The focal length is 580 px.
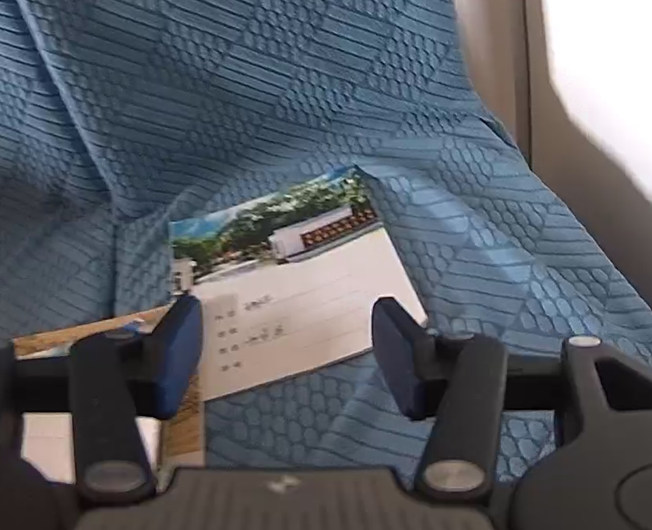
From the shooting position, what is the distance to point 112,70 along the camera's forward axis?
41.5 cm

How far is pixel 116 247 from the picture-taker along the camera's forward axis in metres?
0.461

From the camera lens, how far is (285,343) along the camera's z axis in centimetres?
34.6

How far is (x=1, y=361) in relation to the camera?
0.080m

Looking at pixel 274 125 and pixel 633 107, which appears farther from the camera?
pixel 274 125

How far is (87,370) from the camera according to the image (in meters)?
0.082

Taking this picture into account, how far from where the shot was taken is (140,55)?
0.414 metres

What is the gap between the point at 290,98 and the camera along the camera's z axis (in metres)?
0.455

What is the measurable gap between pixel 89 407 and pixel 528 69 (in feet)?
1.834

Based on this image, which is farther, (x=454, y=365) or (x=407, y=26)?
(x=407, y=26)

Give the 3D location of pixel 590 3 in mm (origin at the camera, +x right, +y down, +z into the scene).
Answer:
(202, -187, 371)

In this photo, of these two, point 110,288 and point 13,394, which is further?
point 110,288

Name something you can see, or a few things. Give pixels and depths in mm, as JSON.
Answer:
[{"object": "single book", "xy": [293, 282], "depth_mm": 382}]

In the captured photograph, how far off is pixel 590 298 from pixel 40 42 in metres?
0.435

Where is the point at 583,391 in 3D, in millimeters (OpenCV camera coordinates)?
(37, 19, 77)

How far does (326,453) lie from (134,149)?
11.81 inches

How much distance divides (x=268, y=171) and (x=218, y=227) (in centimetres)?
7.1

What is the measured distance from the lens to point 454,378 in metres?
0.085
